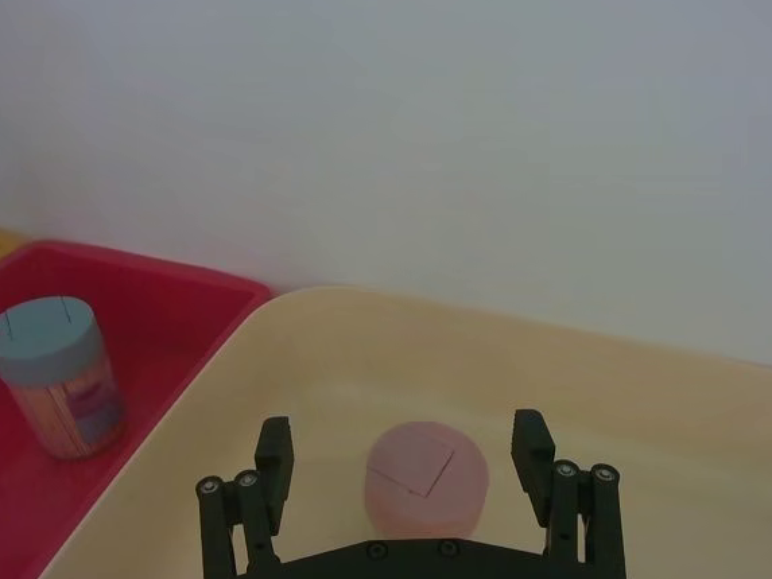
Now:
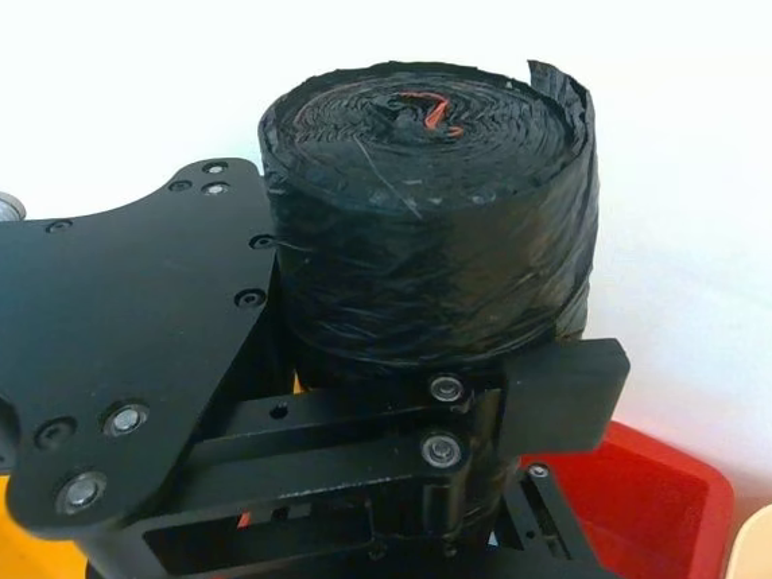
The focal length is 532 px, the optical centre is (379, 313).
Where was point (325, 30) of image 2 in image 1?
out of view
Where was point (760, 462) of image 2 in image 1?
[293, 269]
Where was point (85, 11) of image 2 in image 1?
out of view
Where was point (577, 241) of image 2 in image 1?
out of view
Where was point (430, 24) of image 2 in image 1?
out of view
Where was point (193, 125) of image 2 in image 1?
out of view
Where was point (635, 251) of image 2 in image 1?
[160, 106]
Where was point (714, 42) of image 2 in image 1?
out of view
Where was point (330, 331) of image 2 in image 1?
out of view
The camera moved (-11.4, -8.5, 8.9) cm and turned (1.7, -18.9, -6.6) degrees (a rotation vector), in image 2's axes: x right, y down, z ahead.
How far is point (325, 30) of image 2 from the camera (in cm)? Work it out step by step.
In image 1: out of view, so can't triangulate
Depth ≈ 26.0 cm
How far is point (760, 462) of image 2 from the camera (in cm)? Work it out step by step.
In image 1: (293, 269)
Lens distortion: small
With the camera's turn undone = (293, 269) rotated by (-1.7, 18.9, 6.6) degrees = (474, 285)
Shift in x = 474 - 760 = -286 px
Pixels from centre = 474 - 379 = 95 px
Depth = (focal length * move right - pixels from centre * move ahead) / shift = (532 * (-11.4) - 95 * 8.9) / (-286) = (-6064.8 - 845.5) / (-286) = -6910.3 / (-286) = 24.2 cm
